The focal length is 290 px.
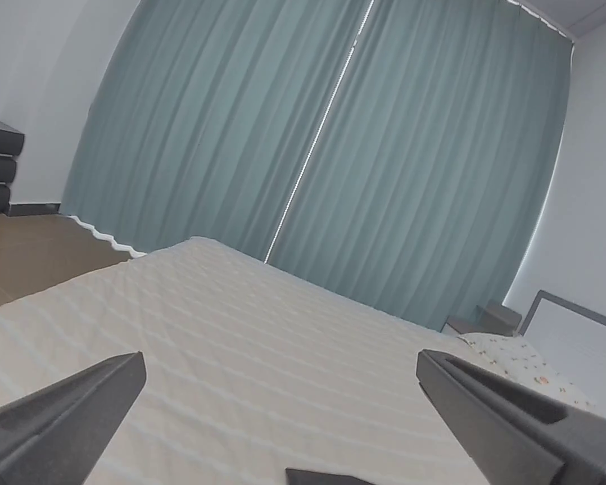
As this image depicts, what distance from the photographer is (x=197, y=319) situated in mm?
720

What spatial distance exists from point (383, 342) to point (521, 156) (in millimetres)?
1690

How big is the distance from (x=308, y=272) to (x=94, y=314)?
144.2cm

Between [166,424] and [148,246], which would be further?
[148,246]

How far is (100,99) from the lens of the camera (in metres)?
1.68

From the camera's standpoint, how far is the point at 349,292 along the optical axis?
1903mm

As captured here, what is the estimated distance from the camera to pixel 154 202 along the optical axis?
181.4 centimetres

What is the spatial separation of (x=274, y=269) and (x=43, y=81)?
184.5cm

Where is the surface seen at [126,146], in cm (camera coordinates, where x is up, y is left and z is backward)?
(65.8, 123.1, -174.7)

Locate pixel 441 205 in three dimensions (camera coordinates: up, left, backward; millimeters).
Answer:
(225, -901, -1806)

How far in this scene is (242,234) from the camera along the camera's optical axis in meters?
1.84

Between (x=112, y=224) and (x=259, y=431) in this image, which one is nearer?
(x=259, y=431)

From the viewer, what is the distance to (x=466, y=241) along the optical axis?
184.8 centimetres

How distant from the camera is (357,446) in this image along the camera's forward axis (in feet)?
1.68

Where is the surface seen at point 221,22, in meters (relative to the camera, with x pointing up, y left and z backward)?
(1.504, 0.537, -1.616)

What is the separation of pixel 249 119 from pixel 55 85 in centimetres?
130.8

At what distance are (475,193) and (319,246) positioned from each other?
3.651 feet

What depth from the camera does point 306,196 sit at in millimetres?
1804

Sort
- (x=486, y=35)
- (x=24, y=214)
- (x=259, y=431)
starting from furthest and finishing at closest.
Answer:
1. (x=486, y=35)
2. (x=24, y=214)
3. (x=259, y=431)

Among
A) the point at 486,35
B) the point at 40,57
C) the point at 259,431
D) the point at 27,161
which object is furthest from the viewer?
the point at 486,35

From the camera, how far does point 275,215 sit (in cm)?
181.7

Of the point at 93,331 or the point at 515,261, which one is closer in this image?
the point at 93,331

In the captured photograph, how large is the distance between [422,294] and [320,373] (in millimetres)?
1402
